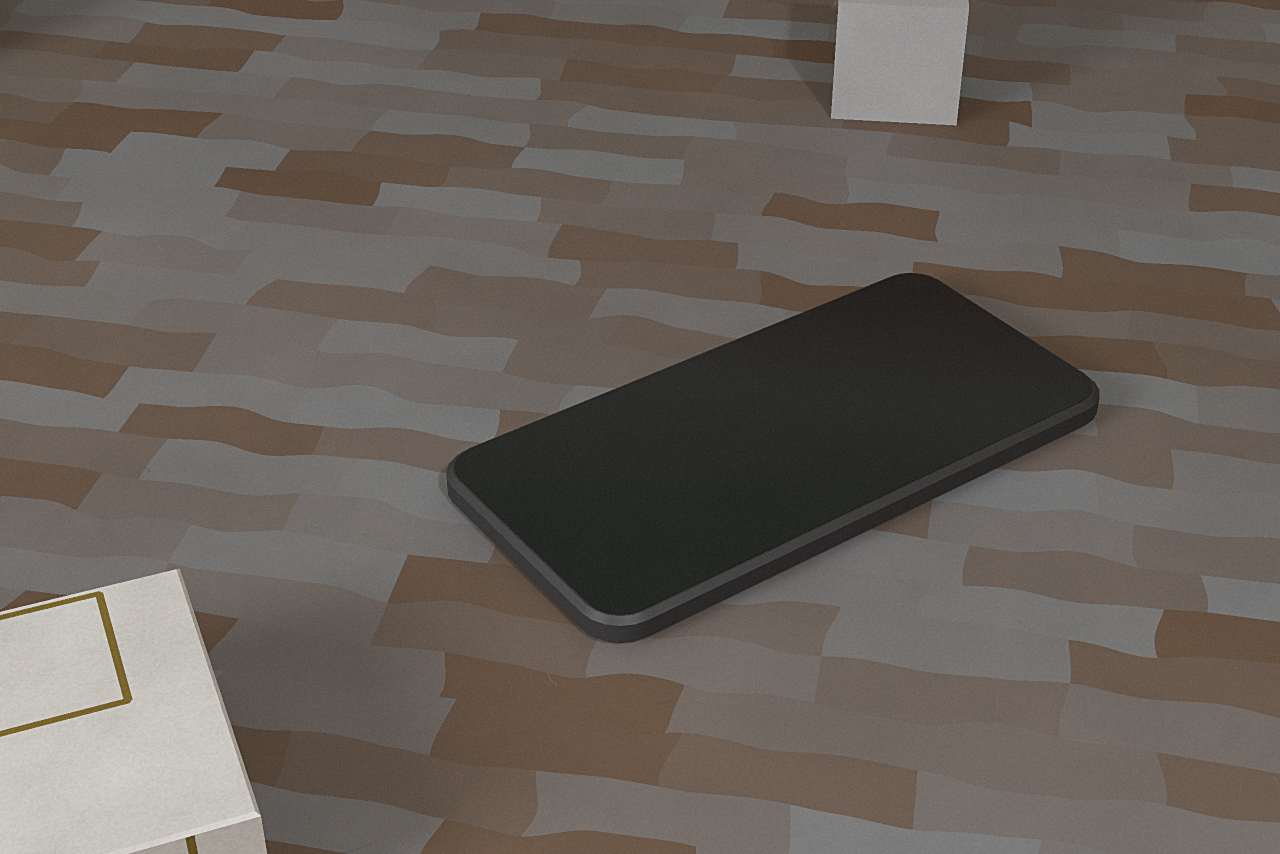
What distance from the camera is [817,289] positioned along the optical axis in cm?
55.9

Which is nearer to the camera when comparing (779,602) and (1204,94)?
(779,602)

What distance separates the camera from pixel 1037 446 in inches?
19.53

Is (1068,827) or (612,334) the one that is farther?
(612,334)

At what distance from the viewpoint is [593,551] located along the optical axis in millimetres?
454

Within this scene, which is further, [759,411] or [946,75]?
[946,75]

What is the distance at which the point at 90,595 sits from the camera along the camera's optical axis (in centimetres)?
41.0

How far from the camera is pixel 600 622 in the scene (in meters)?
0.437

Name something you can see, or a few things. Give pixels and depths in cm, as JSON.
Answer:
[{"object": "block", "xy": [899, 60], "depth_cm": 62.7}]

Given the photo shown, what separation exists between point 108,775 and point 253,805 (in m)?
0.029

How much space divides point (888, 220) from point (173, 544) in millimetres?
239

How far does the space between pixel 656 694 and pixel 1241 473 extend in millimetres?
166

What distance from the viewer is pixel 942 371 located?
20.16 inches

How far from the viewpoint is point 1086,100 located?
2.142ft

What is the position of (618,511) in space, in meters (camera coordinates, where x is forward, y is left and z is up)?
(0.465, 0.005, -0.020)

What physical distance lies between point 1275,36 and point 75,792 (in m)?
0.505

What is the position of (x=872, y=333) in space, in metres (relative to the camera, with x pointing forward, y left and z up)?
(0.526, -0.062, 0.025)

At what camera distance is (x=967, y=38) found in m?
0.691
